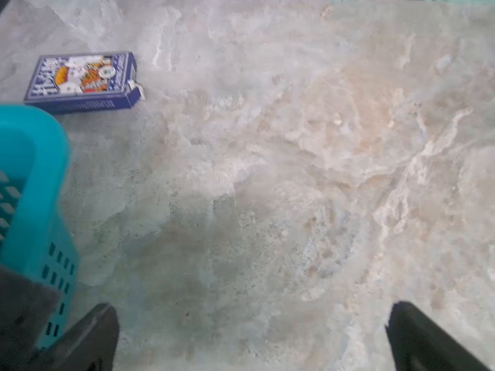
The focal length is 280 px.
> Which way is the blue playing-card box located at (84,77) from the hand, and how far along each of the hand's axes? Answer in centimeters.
Estimate: 16.1 cm left, 2.8 cm up and 20.4 cm forward.
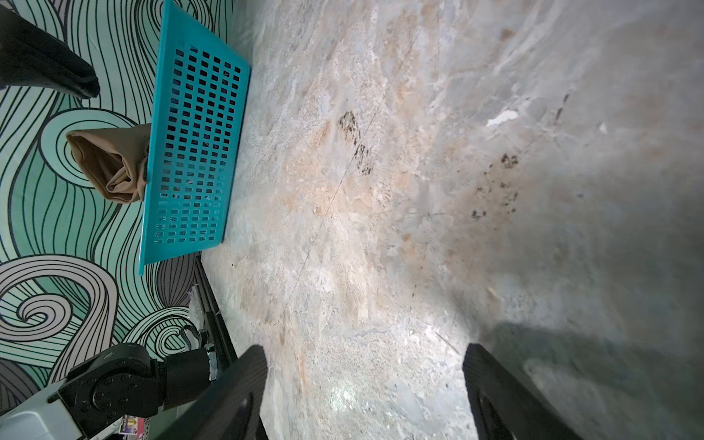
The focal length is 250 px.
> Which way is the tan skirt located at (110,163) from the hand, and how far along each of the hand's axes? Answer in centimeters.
Estimate: 32.3 cm left, 0.4 cm up and 25.1 cm forward.
